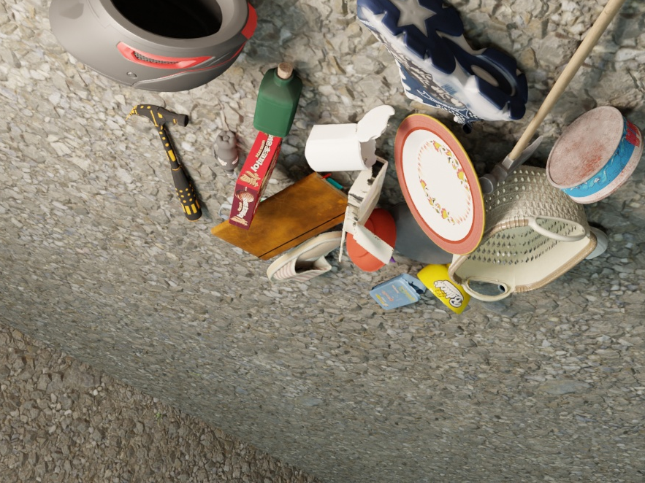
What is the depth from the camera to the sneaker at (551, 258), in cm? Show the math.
Edges: (488, 279), (604, 234)
Real span across the view ≈ 22.4 cm
Span in the image = √((604 − 488)² + (279 − 234)²) = 124 px
Focal length ≈ 670 px
Distance from the camera = focal length × real span / span in the image = 670 × 22.4 / 124 = 121.0 cm
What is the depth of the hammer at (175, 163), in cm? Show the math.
Edges: (135, 105), (200, 217)
Real span across the view ≈ 25.1 cm
Span in the image = √((200 − 135)² + (217 − 105)²) = 129 px
Distance from the camera = focal length × real span / span in the image = 670 × 25.1 / 129 = 130.4 cm
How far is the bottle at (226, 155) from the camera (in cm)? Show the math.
Edges: (226, 130), (231, 175)
Real span across the view ≈ 8.2 cm
Span in the image = √((231 − 226)² + (175 − 130)²) = 45 px
Distance from the camera = focal length × real span / span in the image = 670 × 8.2 / 45 = 122.1 cm
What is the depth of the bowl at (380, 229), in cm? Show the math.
Edges: (374, 208), (374, 271)
Real span across the view ≈ 11.7 cm
Span in the image = 271 − 208 = 63 px
Distance from the camera = focal length × real span / span in the image = 670 × 11.7 / 63 = 124.4 cm
